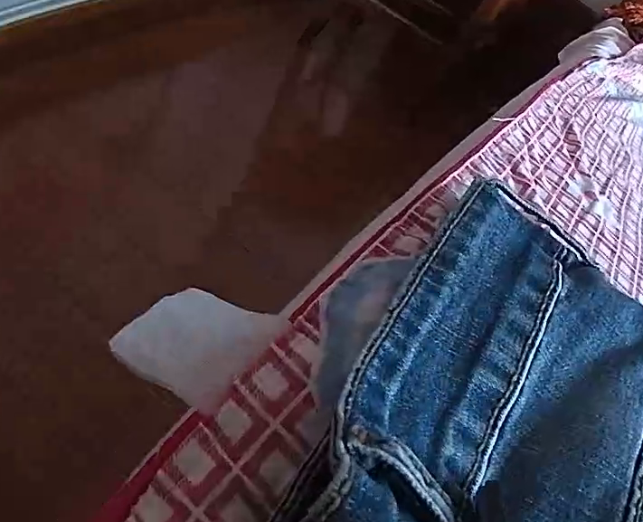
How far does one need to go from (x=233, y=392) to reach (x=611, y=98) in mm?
541

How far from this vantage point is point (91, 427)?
59.0 centimetres

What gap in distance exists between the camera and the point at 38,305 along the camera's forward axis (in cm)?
65.5

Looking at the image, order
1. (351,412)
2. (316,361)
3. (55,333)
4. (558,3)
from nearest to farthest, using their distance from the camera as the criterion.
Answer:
(351,412), (316,361), (55,333), (558,3)

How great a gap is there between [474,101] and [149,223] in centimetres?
102.4

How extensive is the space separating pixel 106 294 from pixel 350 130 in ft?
2.21

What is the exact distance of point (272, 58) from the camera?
4.128 feet

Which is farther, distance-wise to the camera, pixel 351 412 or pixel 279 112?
pixel 279 112

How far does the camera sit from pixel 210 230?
2.799 ft

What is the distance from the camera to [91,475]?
55.5 centimetres

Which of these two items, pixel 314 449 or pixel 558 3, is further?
pixel 558 3

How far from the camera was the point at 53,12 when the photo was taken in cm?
93.3

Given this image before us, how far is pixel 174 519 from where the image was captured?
0.11m

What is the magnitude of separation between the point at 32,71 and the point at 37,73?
12 mm

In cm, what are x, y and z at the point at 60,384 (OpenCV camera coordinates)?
(-31.8, 13.0, 60.5)

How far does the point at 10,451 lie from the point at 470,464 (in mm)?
590

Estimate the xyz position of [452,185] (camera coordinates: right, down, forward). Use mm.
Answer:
(50, -30, 211)

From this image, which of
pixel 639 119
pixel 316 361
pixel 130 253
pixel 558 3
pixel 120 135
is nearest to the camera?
pixel 316 361

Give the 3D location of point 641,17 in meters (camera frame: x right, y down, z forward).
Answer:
(0.717, -0.627, 1.090)

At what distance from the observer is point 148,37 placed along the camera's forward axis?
112.3 centimetres

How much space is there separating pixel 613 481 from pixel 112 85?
1.06m

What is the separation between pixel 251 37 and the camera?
128.9cm

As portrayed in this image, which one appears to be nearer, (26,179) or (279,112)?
(26,179)
